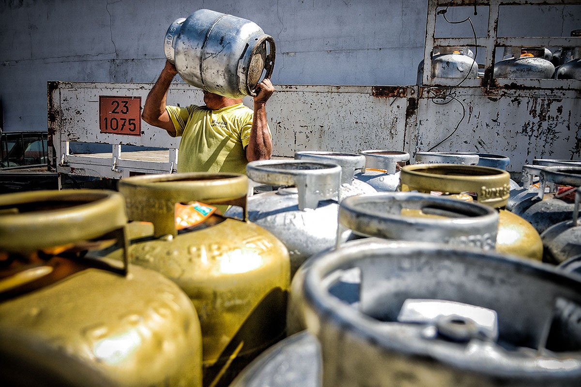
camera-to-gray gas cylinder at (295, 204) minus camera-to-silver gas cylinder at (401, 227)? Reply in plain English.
The depth of the gray gas cylinder at (295, 204) exceeds that of the silver gas cylinder at (401, 227) by 0.49 m.

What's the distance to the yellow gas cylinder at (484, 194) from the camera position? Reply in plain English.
The z-distance from the camera to the yellow gas cylinder at (484, 194) is 1.26 m.

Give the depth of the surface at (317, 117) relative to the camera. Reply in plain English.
From the viewpoint of this photo, the surface at (317, 117) is 3.25 m away.

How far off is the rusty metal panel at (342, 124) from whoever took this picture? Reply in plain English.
The image puts the rusty metal panel at (342, 124) at a depth of 3.22 m.

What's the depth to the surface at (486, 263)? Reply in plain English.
From where the picture was taken, the surface at (486, 263) is about 0.85 m away.

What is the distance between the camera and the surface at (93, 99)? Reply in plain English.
Along the camera's viewing axis, the surface at (93, 99) is 3.70 m out.

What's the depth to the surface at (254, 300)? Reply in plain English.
The surface at (254, 300) lies at roughly 1.12 m from the camera.

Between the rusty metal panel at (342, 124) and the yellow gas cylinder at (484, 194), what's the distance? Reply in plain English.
As the crow flies, the rusty metal panel at (342, 124) to the yellow gas cylinder at (484, 194) is 2.01 m.

